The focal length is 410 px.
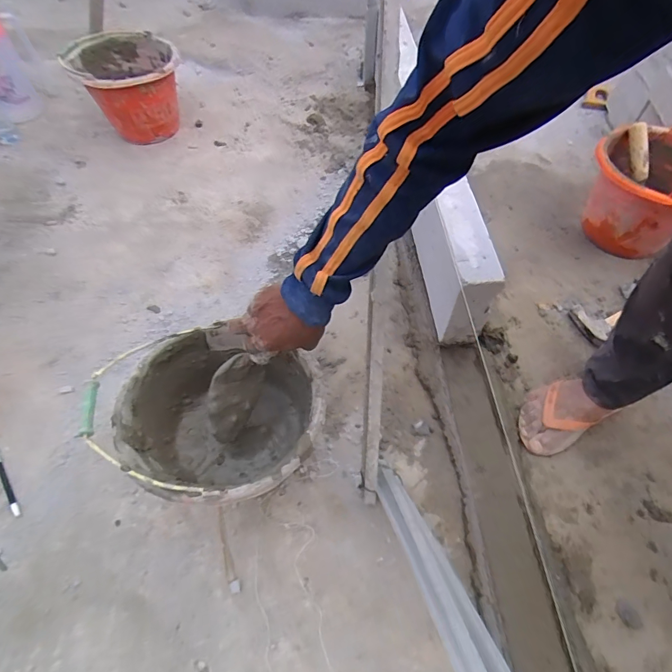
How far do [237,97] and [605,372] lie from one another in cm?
141.0

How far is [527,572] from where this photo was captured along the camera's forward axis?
612 mm

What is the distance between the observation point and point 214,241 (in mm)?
1050

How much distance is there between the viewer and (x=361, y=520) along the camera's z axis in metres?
0.660

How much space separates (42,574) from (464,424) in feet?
2.378

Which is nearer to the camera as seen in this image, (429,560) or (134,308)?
(429,560)

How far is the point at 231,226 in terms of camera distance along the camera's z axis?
3.561ft

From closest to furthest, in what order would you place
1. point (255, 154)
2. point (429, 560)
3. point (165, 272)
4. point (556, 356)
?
1. point (429, 560)
2. point (556, 356)
3. point (165, 272)
4. point (255, 154)

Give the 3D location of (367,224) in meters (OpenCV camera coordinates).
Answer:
(0.030, -0.106, 0.394)

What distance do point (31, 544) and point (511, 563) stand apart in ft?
2.485

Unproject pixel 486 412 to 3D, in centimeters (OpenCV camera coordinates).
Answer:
(27.8, 14.2, 75.5)

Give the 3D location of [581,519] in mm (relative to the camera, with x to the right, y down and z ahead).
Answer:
(405, 303, 671)

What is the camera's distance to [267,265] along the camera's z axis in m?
0.996

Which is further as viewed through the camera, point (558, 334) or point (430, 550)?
point (558, 334)

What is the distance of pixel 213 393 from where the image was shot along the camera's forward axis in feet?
1.855

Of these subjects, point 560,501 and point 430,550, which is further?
point 560,501

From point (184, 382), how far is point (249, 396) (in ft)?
0.436

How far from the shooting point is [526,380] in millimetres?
812

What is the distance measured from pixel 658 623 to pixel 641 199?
2.554 ft

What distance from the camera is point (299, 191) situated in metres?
1.147

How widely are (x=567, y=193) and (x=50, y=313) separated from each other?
1324mm

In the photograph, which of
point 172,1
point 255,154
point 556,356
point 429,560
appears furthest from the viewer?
point 172,1

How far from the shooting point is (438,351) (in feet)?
2.681
